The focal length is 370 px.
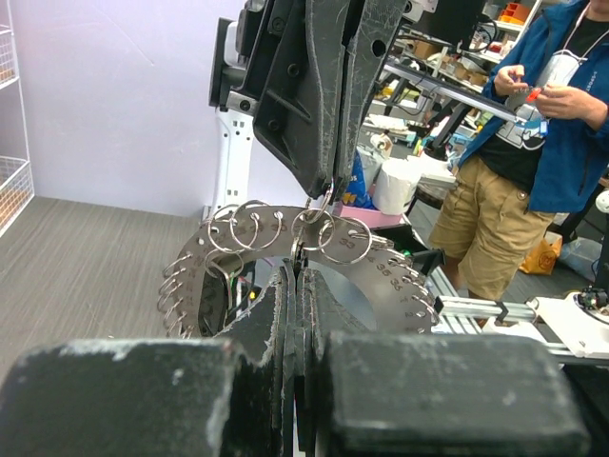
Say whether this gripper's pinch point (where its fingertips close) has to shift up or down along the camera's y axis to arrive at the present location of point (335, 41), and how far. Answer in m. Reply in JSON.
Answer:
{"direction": "up", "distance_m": 0.103}

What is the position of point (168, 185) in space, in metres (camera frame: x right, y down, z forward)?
(-0.306, -0.102, 0.835)

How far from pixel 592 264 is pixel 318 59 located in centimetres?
349.3

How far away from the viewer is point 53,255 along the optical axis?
65.0 cm

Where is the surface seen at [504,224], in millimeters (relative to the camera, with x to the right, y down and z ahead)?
(673, -21, 1252)

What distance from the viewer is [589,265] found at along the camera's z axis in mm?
2866

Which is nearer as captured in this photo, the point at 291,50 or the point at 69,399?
the point at 69,399

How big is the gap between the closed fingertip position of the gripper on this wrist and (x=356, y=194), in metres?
0.793

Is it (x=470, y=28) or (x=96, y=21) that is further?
(x=470, y=28)

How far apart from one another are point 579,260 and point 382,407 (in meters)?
3.584

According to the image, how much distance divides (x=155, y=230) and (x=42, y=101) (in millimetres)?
317

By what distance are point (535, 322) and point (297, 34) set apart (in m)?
0.886

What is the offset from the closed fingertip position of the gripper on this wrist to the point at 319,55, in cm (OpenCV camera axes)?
(0.9, -9.5, 1.4)

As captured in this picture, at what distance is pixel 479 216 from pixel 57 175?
4.273ft

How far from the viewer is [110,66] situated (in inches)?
27.14

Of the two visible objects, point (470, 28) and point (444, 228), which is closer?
point (470, 28)

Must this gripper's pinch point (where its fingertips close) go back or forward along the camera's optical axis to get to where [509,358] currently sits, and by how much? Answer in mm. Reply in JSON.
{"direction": "back", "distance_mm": 116}

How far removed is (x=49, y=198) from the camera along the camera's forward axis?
2.562ft

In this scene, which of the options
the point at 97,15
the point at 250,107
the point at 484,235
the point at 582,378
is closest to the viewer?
the point at 250,107

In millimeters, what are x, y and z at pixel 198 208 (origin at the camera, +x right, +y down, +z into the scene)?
(-252, -53, 880)

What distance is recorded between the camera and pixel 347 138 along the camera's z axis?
157mm

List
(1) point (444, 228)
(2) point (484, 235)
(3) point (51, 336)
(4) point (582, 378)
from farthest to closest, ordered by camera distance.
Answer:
(1) point (444, 228) > (2) point (484, 235) > (4) point (582, 378) > (3) point (51, 336)

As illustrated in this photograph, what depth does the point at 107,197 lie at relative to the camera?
0.822m

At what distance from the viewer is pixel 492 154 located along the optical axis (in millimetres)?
1252

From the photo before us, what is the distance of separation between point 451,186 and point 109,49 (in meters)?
1.211

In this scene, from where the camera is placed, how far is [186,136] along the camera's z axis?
789 mm

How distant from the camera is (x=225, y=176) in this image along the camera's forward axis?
55.8 cm
